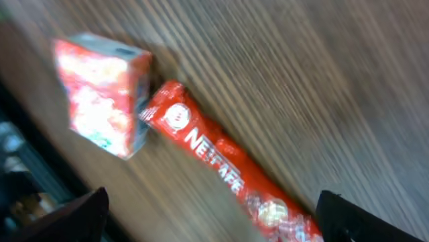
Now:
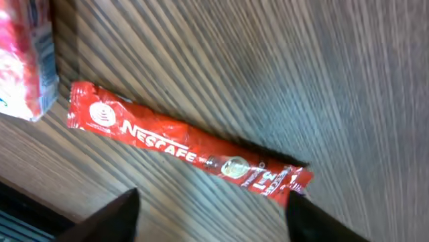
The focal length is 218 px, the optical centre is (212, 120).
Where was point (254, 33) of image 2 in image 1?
[298, 101]
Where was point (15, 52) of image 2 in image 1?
[125, 112]
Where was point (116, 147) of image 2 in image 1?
[181, 187]
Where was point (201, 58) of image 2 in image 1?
[252, 120]
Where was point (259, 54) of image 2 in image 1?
[304, 118]
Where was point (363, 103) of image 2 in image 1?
out of view
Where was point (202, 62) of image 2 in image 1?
[252, 122]
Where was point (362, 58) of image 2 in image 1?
[422, 126]
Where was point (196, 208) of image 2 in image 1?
out of view
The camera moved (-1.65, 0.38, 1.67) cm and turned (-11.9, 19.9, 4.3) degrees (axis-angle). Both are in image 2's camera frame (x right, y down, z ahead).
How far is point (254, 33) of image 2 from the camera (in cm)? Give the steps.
Same point in image 1: (298, 101)
Lens distortion: small
Without the rotation = (298, 101) rotated by (11.9, -19.9, -4.3) degrees = (217, 53)
Parallax in x = 217 - 254 = -37 px
Pixels from centre = 217 - 212 = 5 px
Depth = (focal length · move right - pixels from centre · move ahead) / parallax = (218 · (-1.65) - 5 · 1.67) / (-37) = (-359.7 - 8.35) / (-37) = -368.05 / (-37) = 9.9 cm
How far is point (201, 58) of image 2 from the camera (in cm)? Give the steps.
Same point in image 1: (252, 120)
Lens distortion: small
Without the rotation = (252, 120) rotated by (11.9, -19.9, -4.3) degrees = (173, 74)
Parallax in x = 173 - 201 = -28 px
Pixels from centre = 173 - 212 = -39 px
Depth = (focal length · move right - pixels from centre · move ahead) / parallax = (218 · (-1.65) - (-39) · 1.67) / (-28) = (-359.7 - (-65.13)) / (-28) = -294.57 / (-28) = 10.5 cm
